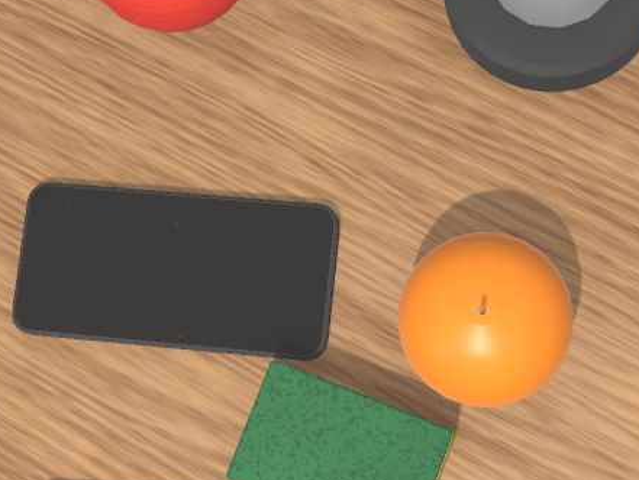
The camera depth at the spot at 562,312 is 0.567 meters.
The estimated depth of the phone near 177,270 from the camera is 0.643 meters.
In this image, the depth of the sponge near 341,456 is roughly 0.596 meters.
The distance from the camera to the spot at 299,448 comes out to 0.599 meters.
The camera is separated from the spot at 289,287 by 0.633 meters.
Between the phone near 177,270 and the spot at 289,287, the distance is 0.054 meters.
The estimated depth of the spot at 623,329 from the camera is 0.614 meters.
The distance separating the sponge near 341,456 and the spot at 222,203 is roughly 0.134 meters.
